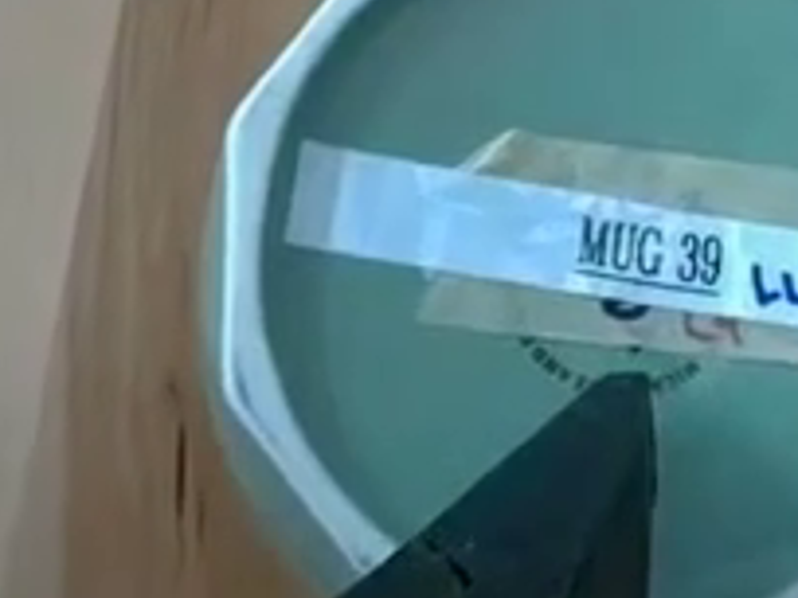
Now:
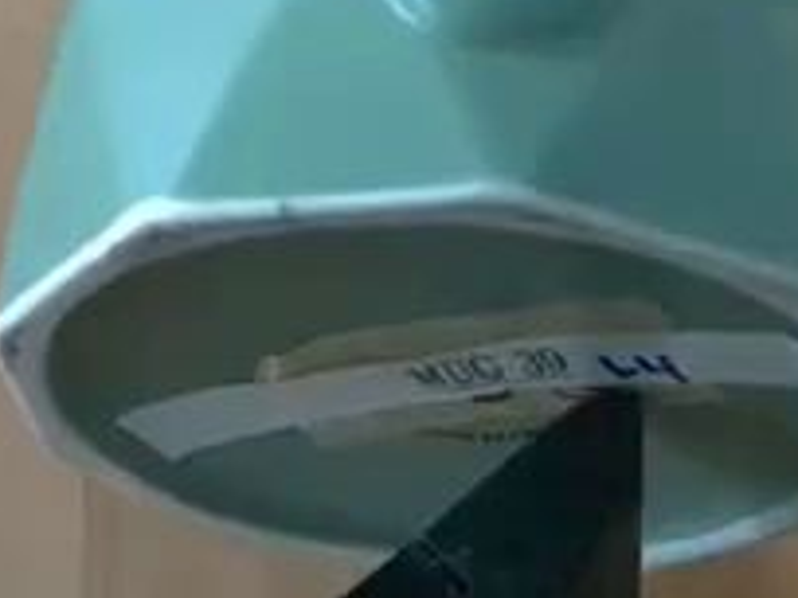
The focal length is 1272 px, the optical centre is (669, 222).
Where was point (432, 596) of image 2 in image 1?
on the gripper
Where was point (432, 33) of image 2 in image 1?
out of view
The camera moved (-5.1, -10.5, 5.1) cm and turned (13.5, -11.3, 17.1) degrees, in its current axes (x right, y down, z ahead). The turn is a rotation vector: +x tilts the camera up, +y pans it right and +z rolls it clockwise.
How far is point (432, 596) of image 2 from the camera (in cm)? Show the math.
In image 1: it moves with the camera, so can't triangulate
Depth by eye ≈ 6.8 cm
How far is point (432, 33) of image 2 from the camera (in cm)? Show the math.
In image 1: out of view, so can't triangulate
Depth by eye ≈ 7.7 cm
